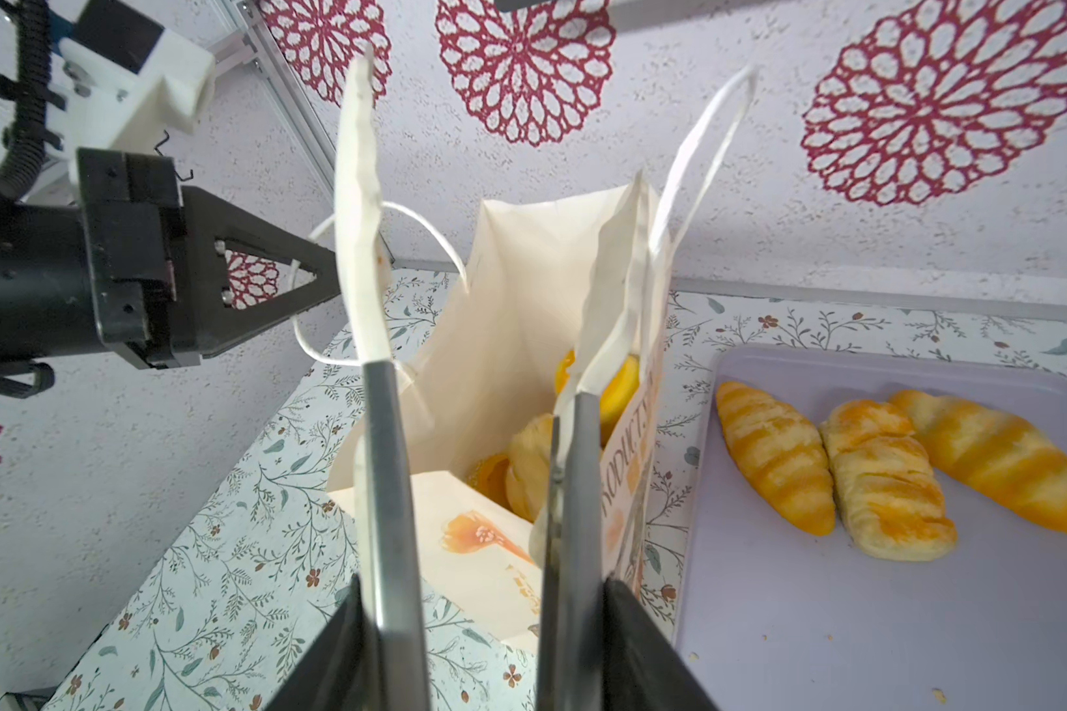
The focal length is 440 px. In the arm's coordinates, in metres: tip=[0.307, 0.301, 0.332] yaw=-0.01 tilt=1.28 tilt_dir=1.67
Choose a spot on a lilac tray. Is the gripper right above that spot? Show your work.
Lilac tray: at (886, 652)
Going straight down, the gripper lands at: (488, 606)
Offset right in the image ≈ 0.169 m
Offset up in the image ≈ 0.045 m, after correcting for the viewing angle (in raw pixels, the point is below the landing spot)
Image right, in the arm's axes = (cos(yaw), sin(yaw)) = (cos(-0.01), sin(-0.01)) = (1.000, -0.010)
Image up, in the arm's axes = (-sin(yaw), cos(yaw)) = (0.010, 1.000)
Move = offset right × image right + offset up × image up = 0.169 × (1.000, -0.010) + 0.045 × (0.010, 1.000) = (0.169, 0.043) m
New position = tip + move = (0.307, 0.301) + (0.169, 0.043) = (0.476, 0.344) m
Distance to move = √(0.169² + 0.043²) = 0.174 m
Lined up (within 0.02 m)? 0.174 ≥ 0.02, so no
